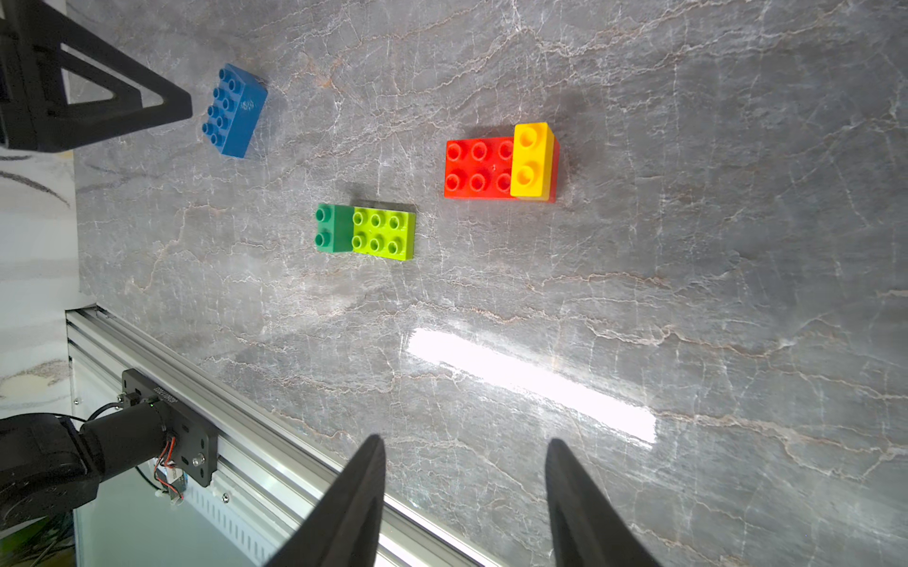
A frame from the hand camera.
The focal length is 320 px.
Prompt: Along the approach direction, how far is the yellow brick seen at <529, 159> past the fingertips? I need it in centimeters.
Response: 9.7 centimeters.

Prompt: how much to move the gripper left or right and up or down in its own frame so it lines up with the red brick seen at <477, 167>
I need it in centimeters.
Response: Right 0.8 centimeters / up 5.7 centimeters.

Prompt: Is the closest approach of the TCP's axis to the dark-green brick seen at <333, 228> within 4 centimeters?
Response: No.

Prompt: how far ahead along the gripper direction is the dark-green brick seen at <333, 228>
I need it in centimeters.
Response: 14.8 centimeters.

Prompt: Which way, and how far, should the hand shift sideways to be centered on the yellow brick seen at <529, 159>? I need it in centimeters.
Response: Right 3.1 centimeters.

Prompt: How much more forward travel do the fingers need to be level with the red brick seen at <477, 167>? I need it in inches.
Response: 5.0 inches.

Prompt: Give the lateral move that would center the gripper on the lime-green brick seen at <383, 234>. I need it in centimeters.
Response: Left 5.7 centimeters.

